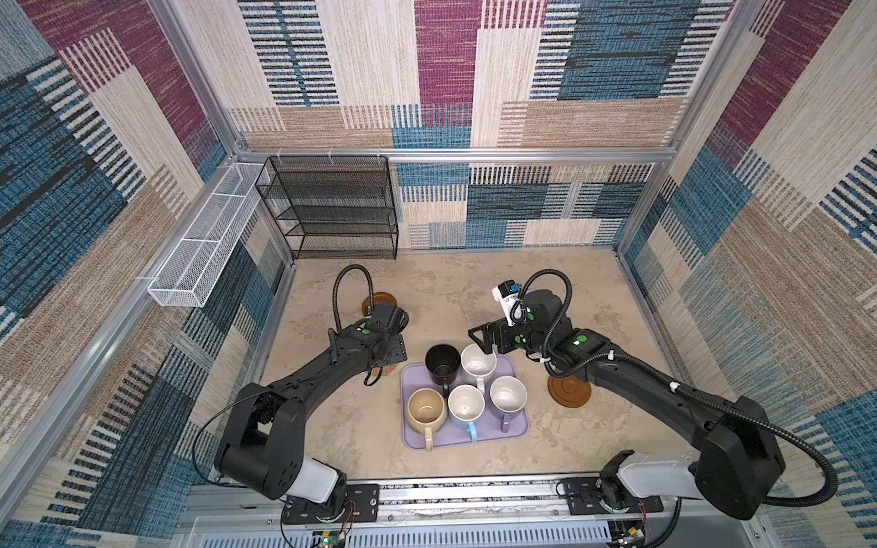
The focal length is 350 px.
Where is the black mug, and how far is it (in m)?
(443, 364), 0.931 m
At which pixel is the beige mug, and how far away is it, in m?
(426, 408), 0.869 m
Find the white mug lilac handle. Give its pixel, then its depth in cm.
(508, 394), 88.1 cm
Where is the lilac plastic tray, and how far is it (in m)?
(472, 400), 0.807 m
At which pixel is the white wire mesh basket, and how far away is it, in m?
(187, 276), 0.714 m
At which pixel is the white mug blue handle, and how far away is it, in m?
(466, 404), 0.868 m
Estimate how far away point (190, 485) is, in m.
0.775
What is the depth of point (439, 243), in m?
1.245
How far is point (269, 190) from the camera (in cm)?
92.6
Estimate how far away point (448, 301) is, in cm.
108.9
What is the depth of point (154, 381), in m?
0.688
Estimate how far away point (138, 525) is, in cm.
64.2
